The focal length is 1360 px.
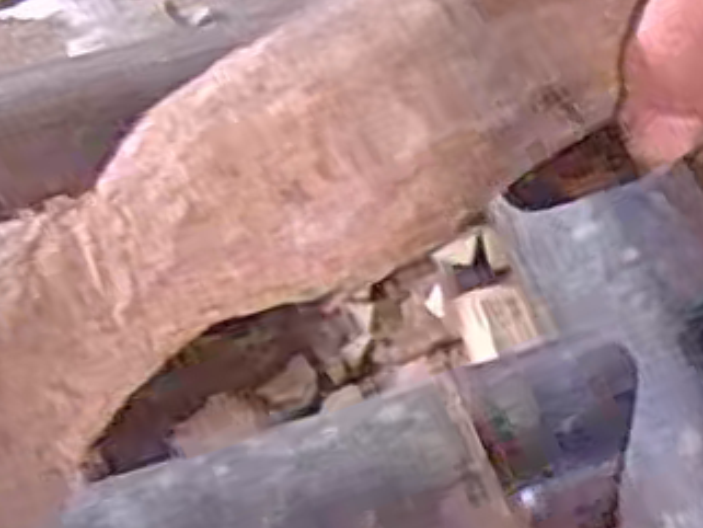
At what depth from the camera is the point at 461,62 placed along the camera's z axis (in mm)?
263

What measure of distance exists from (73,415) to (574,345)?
0.229m

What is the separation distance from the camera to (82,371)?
0.268 m

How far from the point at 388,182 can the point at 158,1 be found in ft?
1.716

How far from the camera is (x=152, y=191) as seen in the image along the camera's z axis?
0.273m

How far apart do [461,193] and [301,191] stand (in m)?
0.031

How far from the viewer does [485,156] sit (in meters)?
0.271

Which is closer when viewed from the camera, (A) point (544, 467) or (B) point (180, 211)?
(B) point (180, 211)

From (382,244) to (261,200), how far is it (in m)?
0.025

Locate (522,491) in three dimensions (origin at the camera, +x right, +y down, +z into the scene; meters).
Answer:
(0.055, 0.074, 0.438)

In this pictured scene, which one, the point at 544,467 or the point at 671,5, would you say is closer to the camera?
the point at 671,5

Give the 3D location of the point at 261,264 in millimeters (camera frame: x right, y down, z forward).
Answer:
(-16, 0, 270)

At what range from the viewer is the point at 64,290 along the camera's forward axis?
0.272m

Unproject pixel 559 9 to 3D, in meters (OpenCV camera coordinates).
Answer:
(0.041, -0.050, 0.266)

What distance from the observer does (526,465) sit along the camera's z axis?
0.437 meters

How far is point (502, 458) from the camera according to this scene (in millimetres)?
437

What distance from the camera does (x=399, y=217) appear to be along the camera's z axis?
27.1cm

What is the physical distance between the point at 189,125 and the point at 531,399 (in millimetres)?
205

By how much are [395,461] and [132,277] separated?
185 millimetres

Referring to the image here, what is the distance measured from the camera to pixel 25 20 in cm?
78.0
